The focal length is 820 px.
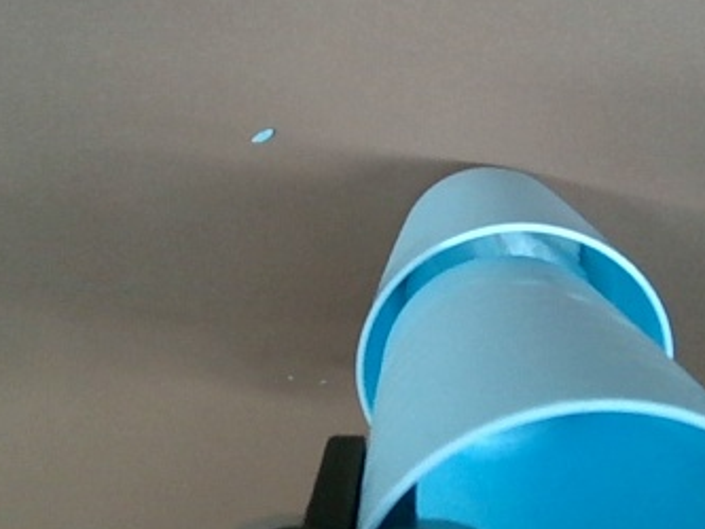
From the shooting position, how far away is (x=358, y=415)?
11.77 inches

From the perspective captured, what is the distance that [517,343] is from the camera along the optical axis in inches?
5.82

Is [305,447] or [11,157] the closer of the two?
[11,157]

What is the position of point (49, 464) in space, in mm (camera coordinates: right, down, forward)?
(-110, 73, 317)

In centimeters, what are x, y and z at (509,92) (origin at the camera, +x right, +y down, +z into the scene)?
(4.9, -5.4, 24.8)

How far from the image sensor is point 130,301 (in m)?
0.288

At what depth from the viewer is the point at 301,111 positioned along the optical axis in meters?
0.256

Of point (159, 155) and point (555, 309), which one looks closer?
point (555, 309)

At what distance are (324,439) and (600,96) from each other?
155mm

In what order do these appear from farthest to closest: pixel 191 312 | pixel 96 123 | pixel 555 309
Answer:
1. pixel 191 312
2. pixel 96 123
3. pixel 555 309

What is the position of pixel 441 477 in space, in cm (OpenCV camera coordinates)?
(2.2, 5.2, 20.5)

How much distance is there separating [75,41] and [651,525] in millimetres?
209

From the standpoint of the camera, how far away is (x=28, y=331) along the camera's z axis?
0.295m

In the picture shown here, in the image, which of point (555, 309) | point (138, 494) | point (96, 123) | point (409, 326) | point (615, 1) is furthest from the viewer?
point (138, 494)

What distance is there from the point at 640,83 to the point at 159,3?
149mm

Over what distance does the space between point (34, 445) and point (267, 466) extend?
85mm

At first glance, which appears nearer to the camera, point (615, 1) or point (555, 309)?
point (555, 309)

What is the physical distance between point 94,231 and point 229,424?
0.084m

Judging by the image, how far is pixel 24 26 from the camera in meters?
0.253

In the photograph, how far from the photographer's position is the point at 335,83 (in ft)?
0.827

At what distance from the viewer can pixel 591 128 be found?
0.822ft

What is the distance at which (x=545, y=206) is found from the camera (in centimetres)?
22.3
